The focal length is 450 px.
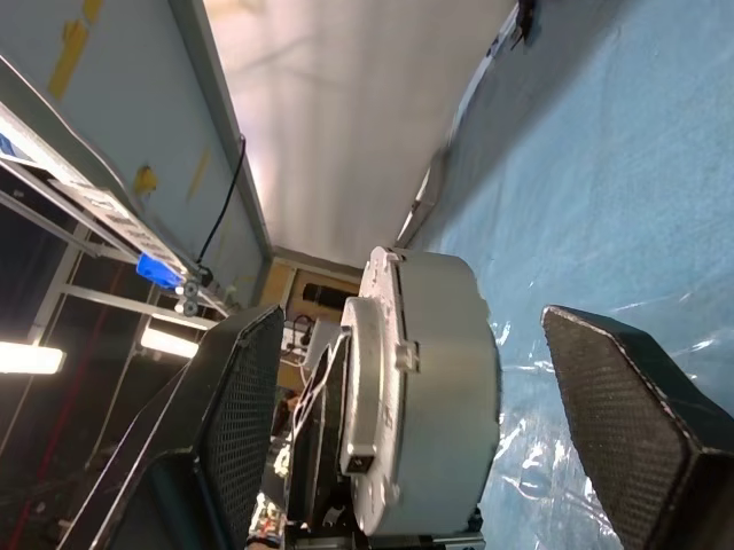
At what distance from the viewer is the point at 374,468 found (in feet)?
0.301

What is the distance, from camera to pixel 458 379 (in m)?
0.082

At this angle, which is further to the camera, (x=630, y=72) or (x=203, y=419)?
(x=630, y=72)

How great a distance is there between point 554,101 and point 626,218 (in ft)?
0.670

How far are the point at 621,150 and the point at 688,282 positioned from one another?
0.115m

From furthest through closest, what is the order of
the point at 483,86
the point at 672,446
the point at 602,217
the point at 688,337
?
1. the point at 483,86
2. the point at 602,217
3. the point at 688,337
4. the point at 672,446

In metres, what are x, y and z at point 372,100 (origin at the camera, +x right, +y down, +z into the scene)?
(0.020, -0.343, 0.887)

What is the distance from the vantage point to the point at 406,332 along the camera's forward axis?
84 mm

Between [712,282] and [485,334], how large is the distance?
0.460 feet

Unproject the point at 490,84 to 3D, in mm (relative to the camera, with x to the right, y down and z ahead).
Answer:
(203, -302, 713)

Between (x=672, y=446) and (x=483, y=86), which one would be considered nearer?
(x=672, y=446)

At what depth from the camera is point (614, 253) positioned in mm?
246

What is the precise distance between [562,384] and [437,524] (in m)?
0.037

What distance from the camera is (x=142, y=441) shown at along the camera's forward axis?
2.42 inches

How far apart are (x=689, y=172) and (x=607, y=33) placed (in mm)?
188

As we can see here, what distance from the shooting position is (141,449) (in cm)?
6.1

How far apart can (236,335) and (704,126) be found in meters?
0.231

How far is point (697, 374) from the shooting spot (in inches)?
6.57

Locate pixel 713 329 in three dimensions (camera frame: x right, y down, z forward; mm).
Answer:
(131, 21, 166)

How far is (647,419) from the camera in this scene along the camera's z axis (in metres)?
0.067

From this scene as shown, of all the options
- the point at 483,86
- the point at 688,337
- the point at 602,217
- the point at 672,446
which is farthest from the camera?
the point at 483,86

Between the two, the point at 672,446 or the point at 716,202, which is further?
the point at 716,202

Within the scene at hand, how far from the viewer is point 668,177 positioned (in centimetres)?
21.8
